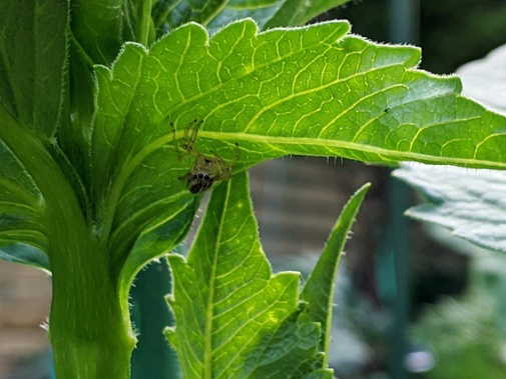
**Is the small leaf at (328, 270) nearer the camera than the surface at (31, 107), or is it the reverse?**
the surface at (31, 107)

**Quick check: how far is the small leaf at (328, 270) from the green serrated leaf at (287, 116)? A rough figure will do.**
5 cm

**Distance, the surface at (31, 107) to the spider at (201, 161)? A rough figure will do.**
3 cm

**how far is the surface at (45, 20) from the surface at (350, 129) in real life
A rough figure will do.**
5 cm

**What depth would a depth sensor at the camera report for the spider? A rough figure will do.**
20 cm

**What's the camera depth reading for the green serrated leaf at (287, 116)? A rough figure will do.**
19 cm

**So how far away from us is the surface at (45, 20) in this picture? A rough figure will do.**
19 cm

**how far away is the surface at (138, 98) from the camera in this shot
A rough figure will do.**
19 cm

